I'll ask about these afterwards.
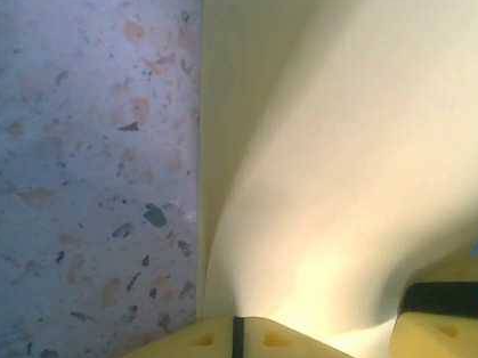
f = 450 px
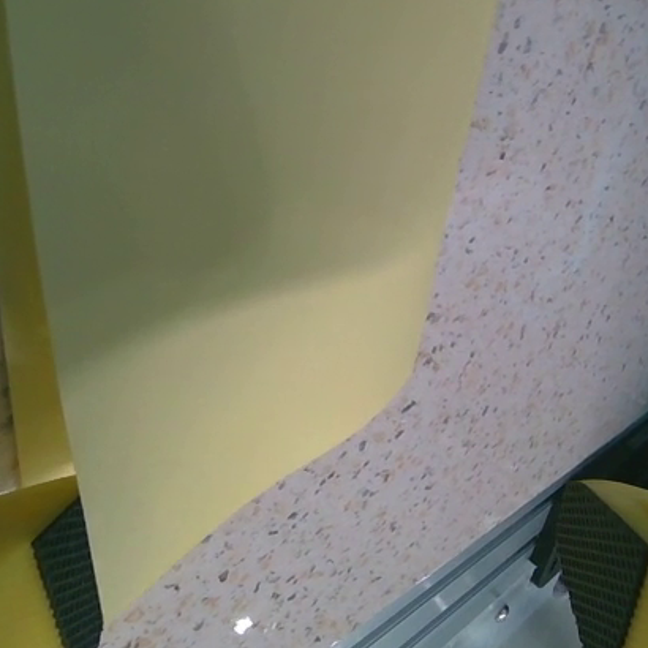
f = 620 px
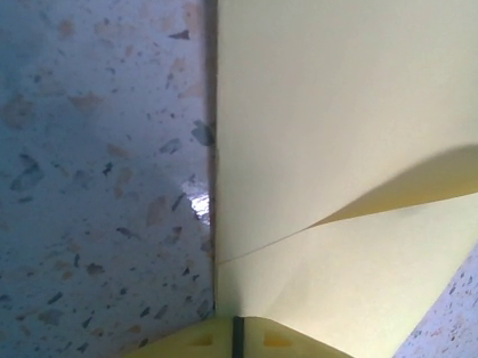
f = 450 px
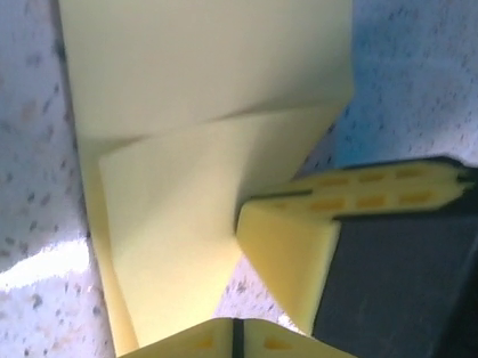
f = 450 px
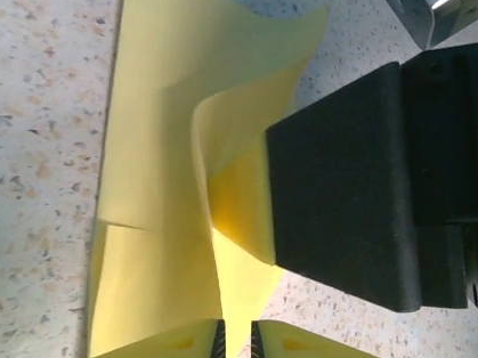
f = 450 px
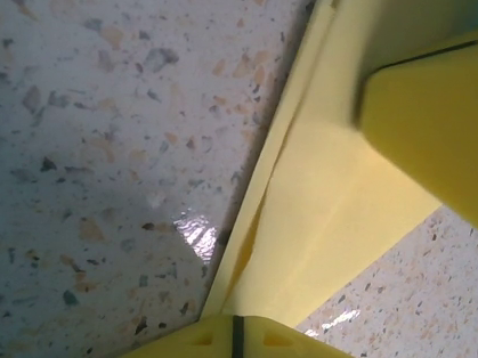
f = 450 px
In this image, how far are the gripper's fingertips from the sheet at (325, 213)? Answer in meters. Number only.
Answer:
0.034
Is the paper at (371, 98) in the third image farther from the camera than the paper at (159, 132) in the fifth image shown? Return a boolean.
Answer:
False
